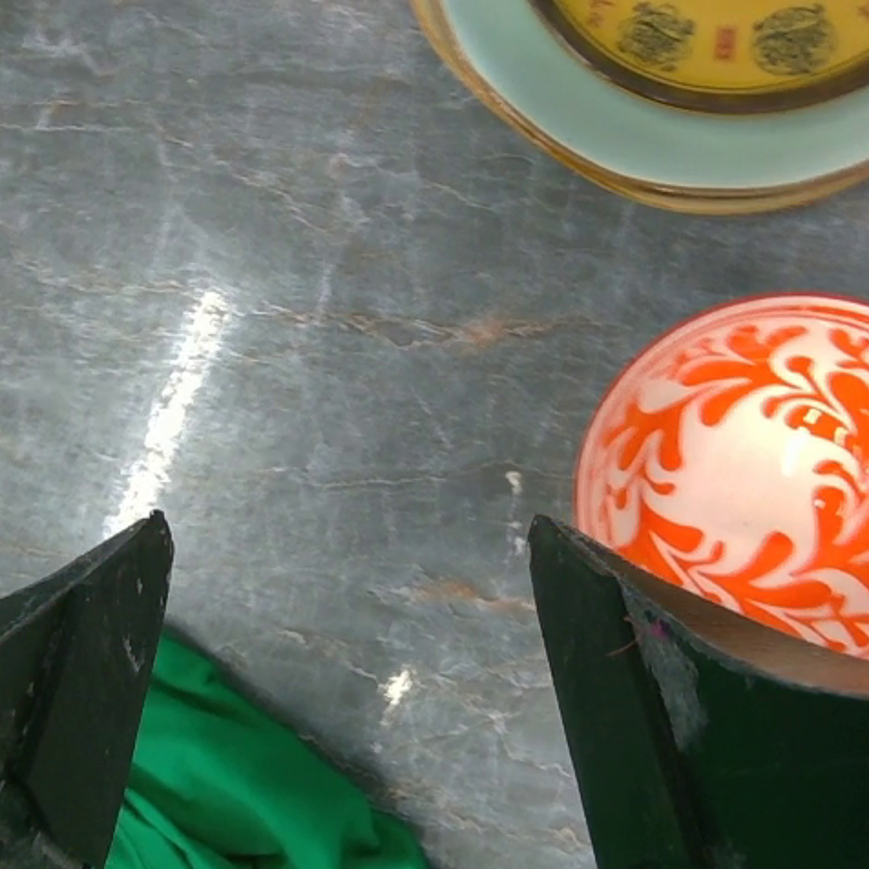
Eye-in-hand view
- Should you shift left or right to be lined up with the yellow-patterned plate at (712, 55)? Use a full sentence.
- To reach the yellow-patterned plate at (712, 55), the hand has to go right.
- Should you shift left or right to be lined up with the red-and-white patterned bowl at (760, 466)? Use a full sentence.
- To reach the red-and-white patterned bowl at (760, 466), the hand has to go right.
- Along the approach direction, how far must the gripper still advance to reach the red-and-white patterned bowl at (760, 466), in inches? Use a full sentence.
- The red-and-white patterned bowl at (760, 466) lies ahead of the gripper tips, along the gripper axis, by 2.6 inches.
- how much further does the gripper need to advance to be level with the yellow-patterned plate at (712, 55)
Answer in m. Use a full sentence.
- The remaining forward travel before the fingers are even with the yellow-patterned plate at (712, 55) is 0.151 meters.
